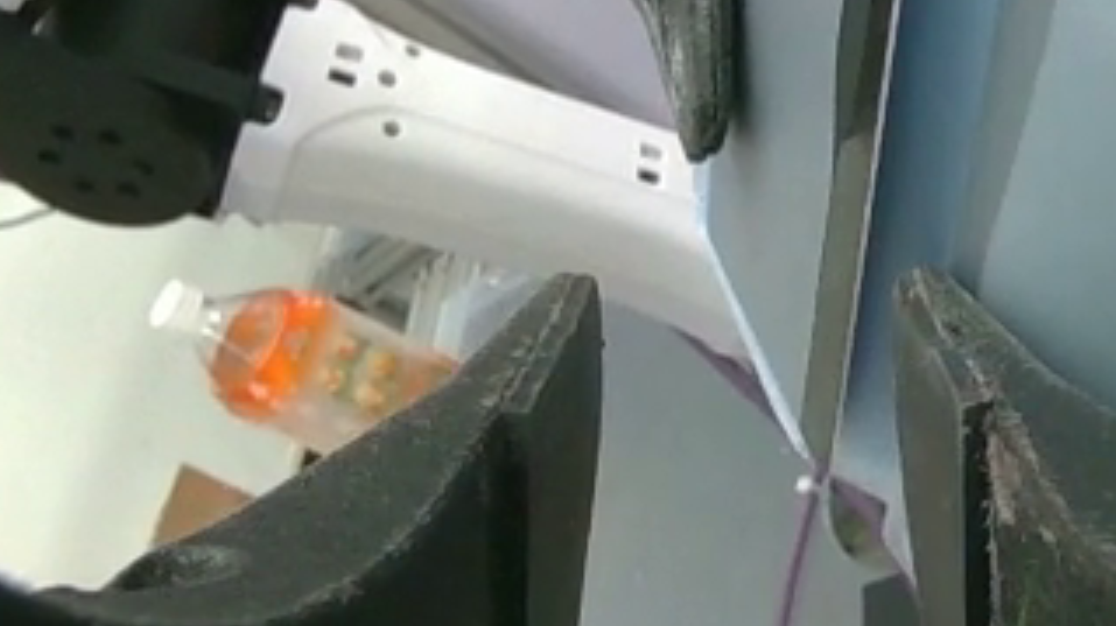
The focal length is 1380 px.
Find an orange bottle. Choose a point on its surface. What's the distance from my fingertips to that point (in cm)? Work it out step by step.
Where the fingertips would meet: pixel (743, 287), depth ~ 15.0 cm
Orange bottle: pixel (299, 365), depth ~ 83.3 cm
Ahead = object depth - fingertip depth = 83.3 - 15.0 = 68.3 cm
Right of the fingertips ~ -27.5 cm
Down from the fingertips ~ 12.1 cm
Total distance = sqrt(ahead**2 + right**2 + down**2) = sqrt(68.3**2 + (-27.5)**2 + 12.1**2) = 74.6 cm
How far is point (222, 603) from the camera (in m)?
0.064
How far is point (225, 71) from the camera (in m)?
0.407
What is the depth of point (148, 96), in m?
0.390
